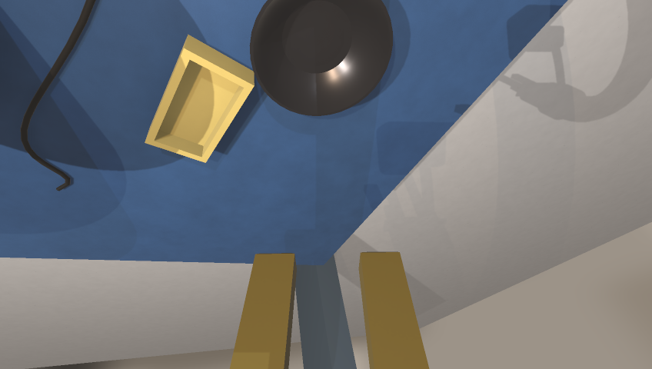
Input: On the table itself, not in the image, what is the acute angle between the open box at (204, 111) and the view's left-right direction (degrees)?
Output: 51
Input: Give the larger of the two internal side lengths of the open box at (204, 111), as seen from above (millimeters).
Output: 118
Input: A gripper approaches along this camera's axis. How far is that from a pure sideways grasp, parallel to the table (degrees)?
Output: 38
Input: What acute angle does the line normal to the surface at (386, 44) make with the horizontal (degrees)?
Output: 26
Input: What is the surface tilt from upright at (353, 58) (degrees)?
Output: 51
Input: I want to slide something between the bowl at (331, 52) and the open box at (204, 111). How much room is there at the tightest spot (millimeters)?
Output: 14
